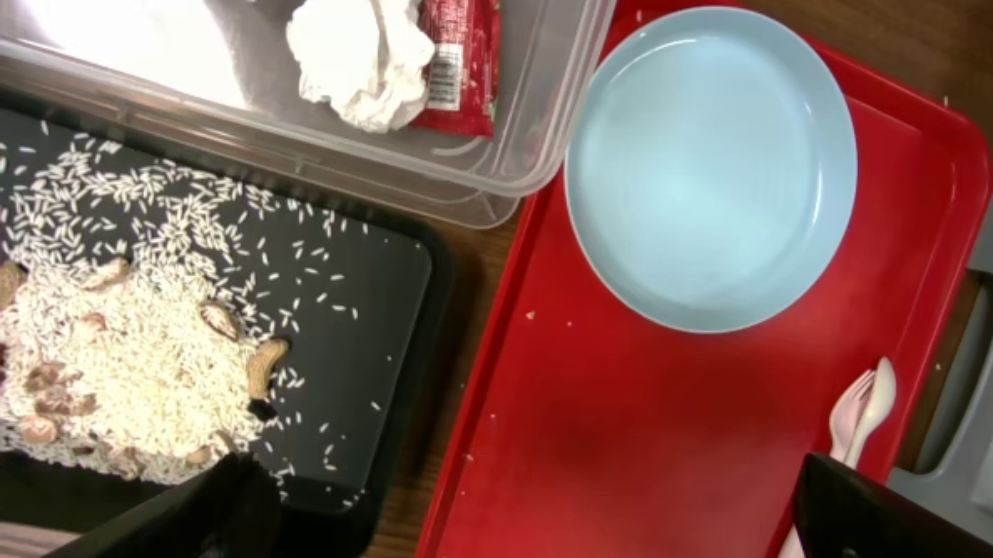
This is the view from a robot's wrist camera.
The forward distance from the fingertips along the approach axis to the red wrapper is 23.7 cm.
In the comparison of the red plastic serving tray near (641, 428) and the black tray near (361, 358), the gripper's nearest is the black tray.
To point right at the red wrapper, I need to shift 3.7 cm left and 7.5 cm up.
